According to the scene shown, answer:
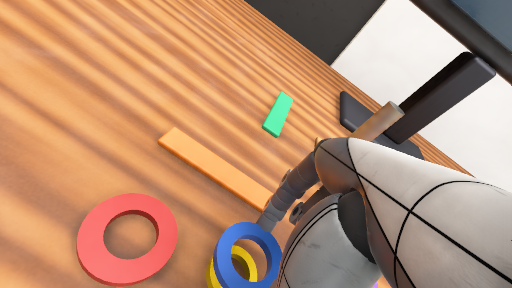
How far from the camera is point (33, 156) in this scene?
0.576 feet

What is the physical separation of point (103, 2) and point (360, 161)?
1.415 ft

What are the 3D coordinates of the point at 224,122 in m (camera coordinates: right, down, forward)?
(-0.042, -0.029, 0.319)

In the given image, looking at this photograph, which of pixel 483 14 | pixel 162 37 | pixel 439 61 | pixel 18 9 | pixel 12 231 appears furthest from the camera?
pixel 439 61

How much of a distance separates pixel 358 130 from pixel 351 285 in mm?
240

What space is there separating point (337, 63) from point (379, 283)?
5.827 ft

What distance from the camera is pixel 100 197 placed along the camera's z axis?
18.1cm

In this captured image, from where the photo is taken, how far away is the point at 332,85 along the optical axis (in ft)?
2.254

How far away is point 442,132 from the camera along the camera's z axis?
185.8cm

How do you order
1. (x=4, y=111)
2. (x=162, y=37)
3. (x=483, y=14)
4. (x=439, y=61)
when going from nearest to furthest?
(x=4, y=111) < (x=162, y=37) < (x=483, y=14) < (x=439, y=61)

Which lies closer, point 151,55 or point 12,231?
point 12,231

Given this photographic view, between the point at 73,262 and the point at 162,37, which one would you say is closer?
the point at 73,262

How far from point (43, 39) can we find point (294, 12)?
5.989ft

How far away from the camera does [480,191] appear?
57 mm

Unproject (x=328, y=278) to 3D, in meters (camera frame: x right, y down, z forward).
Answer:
(0.024, 0.044, 0.078)

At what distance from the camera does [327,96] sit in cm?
60.3

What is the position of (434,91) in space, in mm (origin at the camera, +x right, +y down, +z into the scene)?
(366, -108, 487)

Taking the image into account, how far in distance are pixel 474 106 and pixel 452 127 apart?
0.637 feet

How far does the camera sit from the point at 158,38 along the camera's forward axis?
1.204 ft

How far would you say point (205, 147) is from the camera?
26.1cm

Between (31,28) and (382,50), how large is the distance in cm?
189.4

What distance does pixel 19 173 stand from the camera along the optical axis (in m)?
0.165
